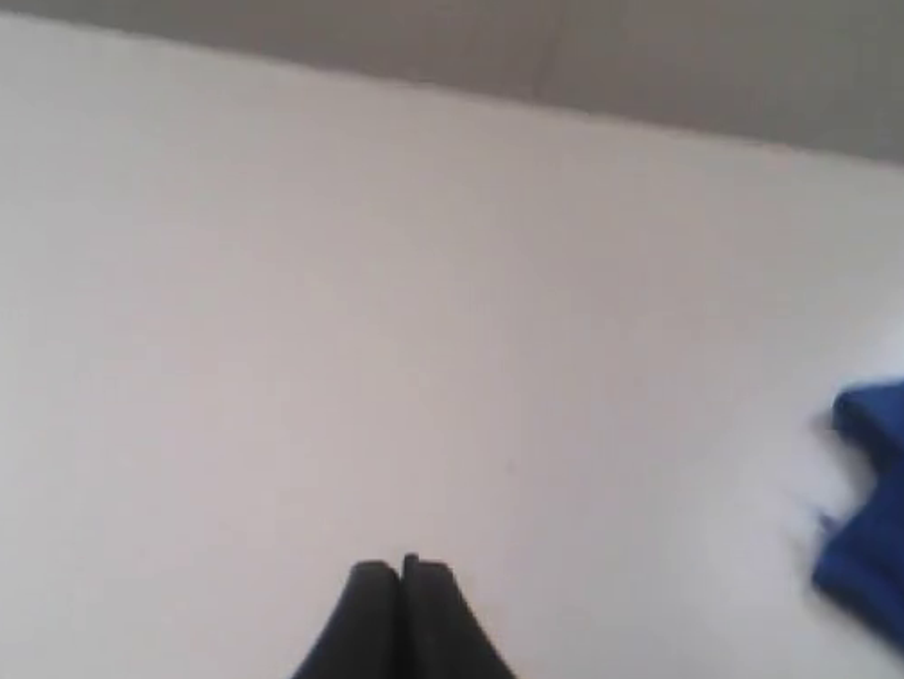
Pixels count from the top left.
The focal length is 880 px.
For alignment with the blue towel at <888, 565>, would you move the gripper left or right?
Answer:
Right for the blue towel at <888, 565>.
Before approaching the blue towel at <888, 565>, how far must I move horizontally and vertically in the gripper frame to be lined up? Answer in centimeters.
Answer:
It's 23.2 cm to the right and 15.0 cm down.
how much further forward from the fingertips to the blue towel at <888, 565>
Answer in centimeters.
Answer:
Approximately 26.0 cm.
